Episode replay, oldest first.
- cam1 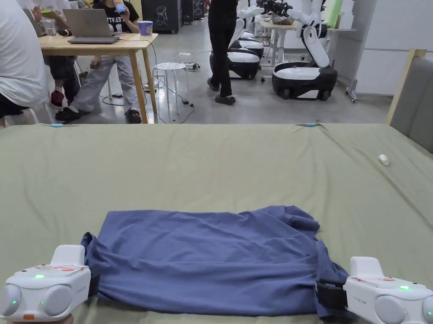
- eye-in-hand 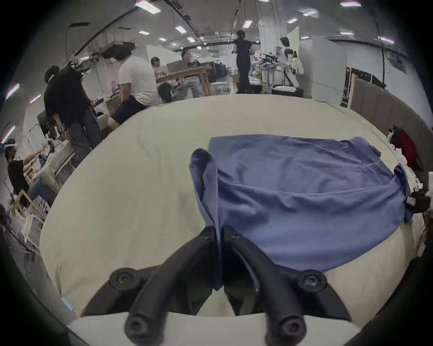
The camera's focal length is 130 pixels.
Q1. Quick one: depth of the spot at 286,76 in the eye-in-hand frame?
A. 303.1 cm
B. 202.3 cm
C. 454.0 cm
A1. B

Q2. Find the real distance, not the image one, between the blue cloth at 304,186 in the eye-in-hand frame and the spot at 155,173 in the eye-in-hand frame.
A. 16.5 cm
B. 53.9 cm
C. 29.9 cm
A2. C

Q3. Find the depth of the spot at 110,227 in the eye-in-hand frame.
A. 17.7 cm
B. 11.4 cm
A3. A

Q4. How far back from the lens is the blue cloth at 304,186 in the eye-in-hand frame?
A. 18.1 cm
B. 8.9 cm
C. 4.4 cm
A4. A

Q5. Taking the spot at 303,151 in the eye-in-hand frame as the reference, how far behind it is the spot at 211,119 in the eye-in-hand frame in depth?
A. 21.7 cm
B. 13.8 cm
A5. A

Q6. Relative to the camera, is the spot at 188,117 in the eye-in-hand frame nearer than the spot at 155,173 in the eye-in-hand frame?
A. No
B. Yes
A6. A

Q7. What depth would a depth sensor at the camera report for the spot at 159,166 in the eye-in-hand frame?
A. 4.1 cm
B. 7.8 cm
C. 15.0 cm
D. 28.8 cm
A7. D

